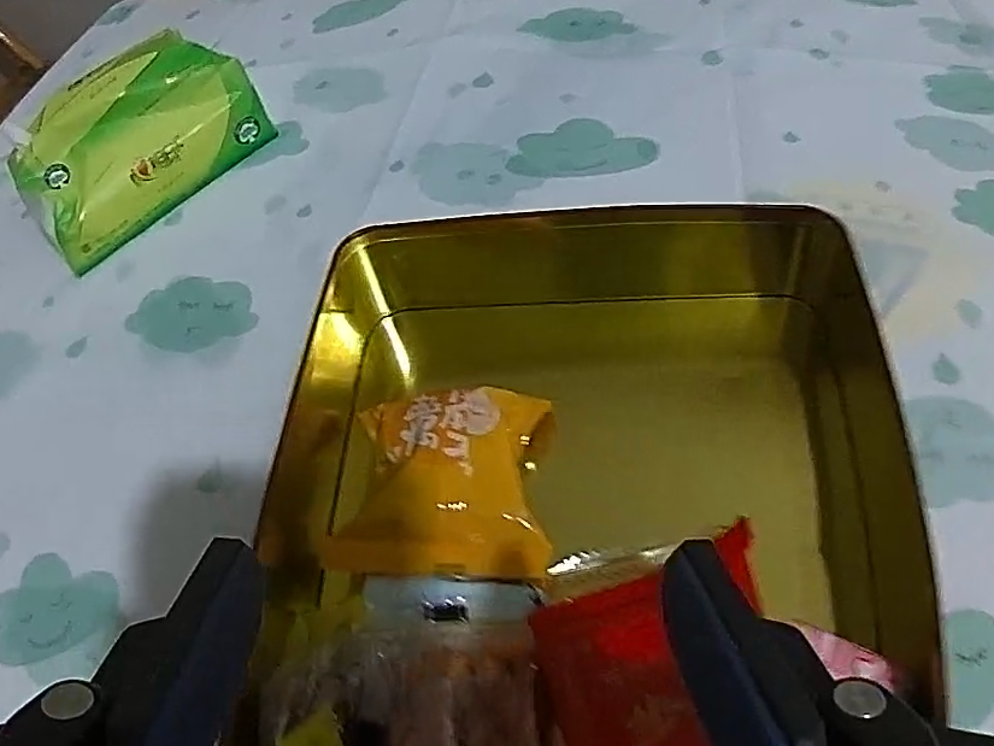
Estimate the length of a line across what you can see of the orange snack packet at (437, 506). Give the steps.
Physical span ≈ 5.9 cm
Edge pixels: (435, 577), (443, 388)
Span in the image = √((443 - 435)² + (577 - 388)²) = 189 px
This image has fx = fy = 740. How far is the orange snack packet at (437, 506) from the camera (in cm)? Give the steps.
Distance from the camera = focal length · physical span / span in the image = 740 · 5.9 / 189 = 23.1 cm
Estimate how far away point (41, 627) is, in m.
0.241
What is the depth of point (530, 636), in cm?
18.2
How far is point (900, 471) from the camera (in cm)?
17.4
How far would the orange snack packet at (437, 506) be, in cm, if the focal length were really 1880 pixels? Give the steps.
Distance from the camera = focal length · physical span / span in the image = 1880 · 5.9 / 189 = 58.7 cm
